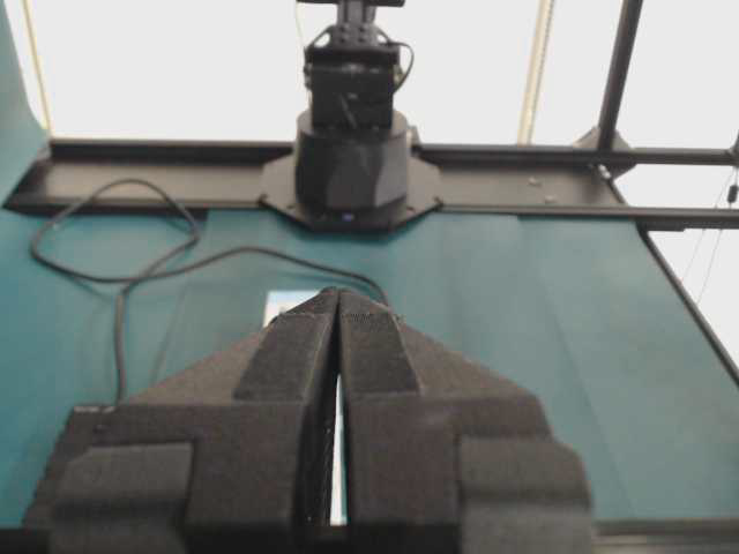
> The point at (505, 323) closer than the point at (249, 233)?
yes
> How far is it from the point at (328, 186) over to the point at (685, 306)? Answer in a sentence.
The direct distance between the point at (328, 186) and the point at (685, 306) works out to 0.368 meters.
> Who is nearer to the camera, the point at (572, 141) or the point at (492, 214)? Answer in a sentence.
From the camera's viewpoint, the closer of the point at (572, 141) and the point at (492, 214) is the point at (492, 214).
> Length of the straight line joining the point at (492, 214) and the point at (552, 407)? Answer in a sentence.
The segment joining the point at (492, 214) and the point at (552, 407) has a length of 0.305 meters.
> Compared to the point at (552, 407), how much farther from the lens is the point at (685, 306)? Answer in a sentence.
Measured from the camera, the point at (685, 306) sits behind the point at (552, 407) by 0.122 meters.
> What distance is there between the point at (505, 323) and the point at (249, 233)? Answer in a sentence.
distance from the point at (505, 323) to the point at (249, 233) is roughly 0.282 meters
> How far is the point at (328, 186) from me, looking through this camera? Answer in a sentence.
The z-distance from the camera to the point at (328, 186) is 0.773 meters.
